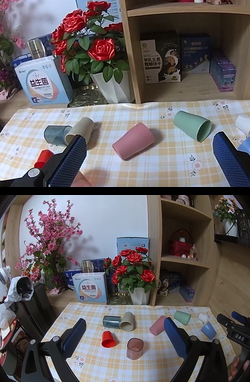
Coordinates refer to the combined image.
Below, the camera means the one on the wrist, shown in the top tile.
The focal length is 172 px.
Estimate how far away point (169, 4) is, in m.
0.539
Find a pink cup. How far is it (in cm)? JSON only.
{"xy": [133, 140], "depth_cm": 45.2}
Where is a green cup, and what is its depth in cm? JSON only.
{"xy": [193, 125], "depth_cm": 47.1}
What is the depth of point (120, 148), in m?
0.437
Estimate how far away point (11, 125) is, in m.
0.627
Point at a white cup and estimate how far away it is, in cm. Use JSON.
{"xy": [248, 123], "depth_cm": 45.2}
